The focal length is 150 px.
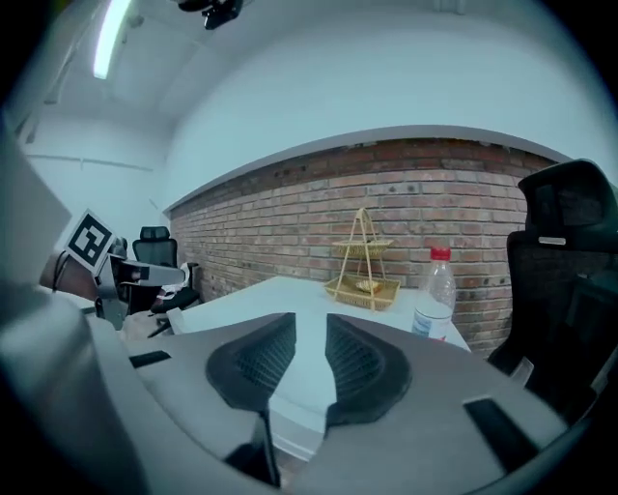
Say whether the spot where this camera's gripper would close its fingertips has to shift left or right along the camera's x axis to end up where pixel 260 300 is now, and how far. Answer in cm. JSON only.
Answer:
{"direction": "left", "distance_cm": 18.6}

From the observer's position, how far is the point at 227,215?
108.1 cm

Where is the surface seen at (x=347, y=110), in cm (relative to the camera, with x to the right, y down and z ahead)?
(16.6, -58.9, 50.4)

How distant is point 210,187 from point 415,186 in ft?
4.796

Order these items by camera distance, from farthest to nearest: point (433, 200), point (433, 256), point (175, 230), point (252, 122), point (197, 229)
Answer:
point (175, 230), point (197, 229), point (252, 122), point (433, 200), point (433, 256)

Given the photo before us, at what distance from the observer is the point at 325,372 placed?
215 millimetres

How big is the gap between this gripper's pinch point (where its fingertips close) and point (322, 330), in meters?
0.302

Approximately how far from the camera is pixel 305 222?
0.779m

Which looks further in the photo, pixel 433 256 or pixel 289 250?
pixel 289 250

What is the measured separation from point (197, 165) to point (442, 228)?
72.52 inches

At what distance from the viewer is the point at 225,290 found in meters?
1.147

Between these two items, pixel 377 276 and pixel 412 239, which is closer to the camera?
pixel 412 239

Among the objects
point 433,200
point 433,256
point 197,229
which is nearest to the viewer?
point 433,256

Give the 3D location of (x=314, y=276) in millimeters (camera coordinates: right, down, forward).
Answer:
(26, 173, 772)

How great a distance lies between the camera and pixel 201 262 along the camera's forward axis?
4.371 ft

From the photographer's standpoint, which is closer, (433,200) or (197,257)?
(433,200)

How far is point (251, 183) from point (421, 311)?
3.604 ft

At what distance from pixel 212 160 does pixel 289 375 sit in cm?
136.7

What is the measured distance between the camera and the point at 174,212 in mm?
1736

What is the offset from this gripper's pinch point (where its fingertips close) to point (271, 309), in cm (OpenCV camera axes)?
(-12.1, 17.0, 35.5)

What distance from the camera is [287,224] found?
0.831 meters

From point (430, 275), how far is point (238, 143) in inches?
45.49

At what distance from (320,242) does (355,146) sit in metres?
0.520

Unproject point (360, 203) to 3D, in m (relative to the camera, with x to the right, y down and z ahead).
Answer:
(0.239, -0.189, 0.649)

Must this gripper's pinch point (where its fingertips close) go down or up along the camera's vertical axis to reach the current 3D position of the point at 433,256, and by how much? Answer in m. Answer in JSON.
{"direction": "up", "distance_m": 0.033}

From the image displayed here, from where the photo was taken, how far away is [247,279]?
100.5 centimetres

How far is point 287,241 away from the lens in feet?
2.744
